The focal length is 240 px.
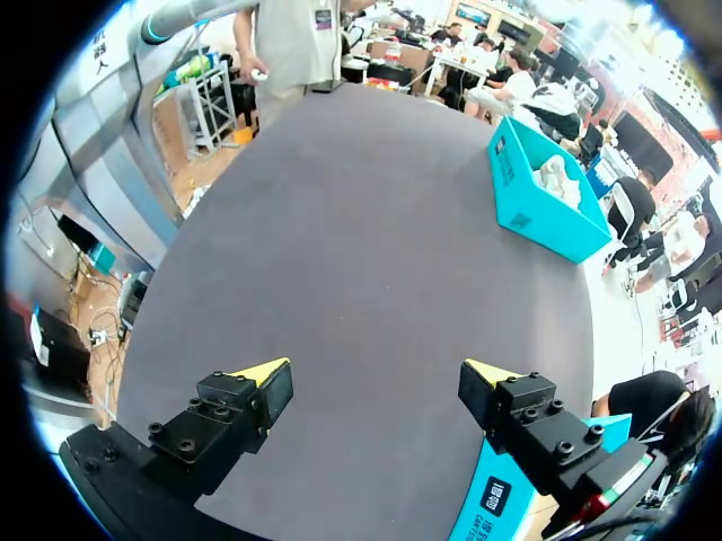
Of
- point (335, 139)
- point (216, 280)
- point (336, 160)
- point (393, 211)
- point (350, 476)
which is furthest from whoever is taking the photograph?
point (335, 139)

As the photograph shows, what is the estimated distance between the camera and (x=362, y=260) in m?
0.385

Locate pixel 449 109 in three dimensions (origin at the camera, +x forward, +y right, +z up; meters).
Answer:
(0.725, 0.280, 0.651)

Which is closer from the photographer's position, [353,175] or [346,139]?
[353,175]

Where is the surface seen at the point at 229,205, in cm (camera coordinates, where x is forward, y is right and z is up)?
(39.3, -29.6, 14.3)

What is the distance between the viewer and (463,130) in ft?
2.151

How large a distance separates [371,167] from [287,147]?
0.220m

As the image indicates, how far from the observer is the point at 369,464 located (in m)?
0.253

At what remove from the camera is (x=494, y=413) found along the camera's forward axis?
7.1 cm

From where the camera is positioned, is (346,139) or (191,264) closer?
(191,264)

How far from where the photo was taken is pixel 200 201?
15.28 inches

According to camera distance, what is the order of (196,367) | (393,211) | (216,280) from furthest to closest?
1. (393,211)
2. (216,280)
3. (196,367)

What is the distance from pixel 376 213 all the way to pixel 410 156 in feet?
0.724

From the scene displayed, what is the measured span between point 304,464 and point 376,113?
86.0 cm

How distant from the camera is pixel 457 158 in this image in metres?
0.561

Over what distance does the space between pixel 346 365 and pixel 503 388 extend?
0.270 meters

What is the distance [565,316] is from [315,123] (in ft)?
2.625

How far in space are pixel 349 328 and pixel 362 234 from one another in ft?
0.538

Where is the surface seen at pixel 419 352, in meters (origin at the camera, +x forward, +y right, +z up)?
(0.335, 0.061, -0.111)

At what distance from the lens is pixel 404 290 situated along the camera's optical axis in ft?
1.226

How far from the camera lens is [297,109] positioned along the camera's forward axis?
57.6 cm

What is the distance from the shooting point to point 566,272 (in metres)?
0.459

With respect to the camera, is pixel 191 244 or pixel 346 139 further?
pixel 346 139
